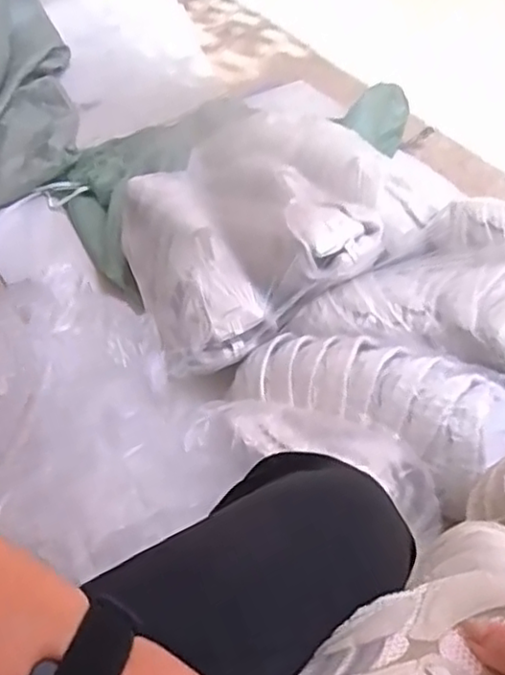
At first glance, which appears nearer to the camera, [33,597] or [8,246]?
[33,597]

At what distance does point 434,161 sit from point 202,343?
2.182 feet

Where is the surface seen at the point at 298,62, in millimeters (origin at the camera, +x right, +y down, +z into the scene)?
(105, -627, 1488)

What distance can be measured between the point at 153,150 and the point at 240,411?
2.235ft

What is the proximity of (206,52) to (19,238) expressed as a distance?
2.266 ft

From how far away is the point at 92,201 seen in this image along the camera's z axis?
120.6 cm

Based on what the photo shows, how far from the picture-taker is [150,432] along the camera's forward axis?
0.81m

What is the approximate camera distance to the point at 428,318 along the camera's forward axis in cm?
84.8

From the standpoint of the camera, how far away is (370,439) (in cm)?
75.0

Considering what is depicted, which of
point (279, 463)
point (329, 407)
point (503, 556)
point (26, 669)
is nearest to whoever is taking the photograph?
point (26, 669)

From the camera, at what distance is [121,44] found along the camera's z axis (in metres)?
1.58

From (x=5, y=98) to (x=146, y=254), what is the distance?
27.53 inches

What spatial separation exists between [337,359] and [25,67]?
3.568 feet

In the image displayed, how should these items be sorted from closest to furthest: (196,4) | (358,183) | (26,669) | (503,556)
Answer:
(26,669) < (503,556) < (358,183) < (196,4)

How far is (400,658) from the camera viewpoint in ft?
1.17

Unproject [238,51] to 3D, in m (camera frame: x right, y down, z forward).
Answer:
(-0.034, -0.683, 1.549)

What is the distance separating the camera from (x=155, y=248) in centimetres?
95.4

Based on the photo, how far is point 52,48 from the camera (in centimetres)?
149.0

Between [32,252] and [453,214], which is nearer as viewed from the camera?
[453,214]

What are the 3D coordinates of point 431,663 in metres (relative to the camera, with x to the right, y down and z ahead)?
(0.091, 0.166, 0.352)

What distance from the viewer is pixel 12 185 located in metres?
1.22

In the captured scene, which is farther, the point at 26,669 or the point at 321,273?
the point at 321,273

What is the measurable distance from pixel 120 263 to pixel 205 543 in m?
0.71
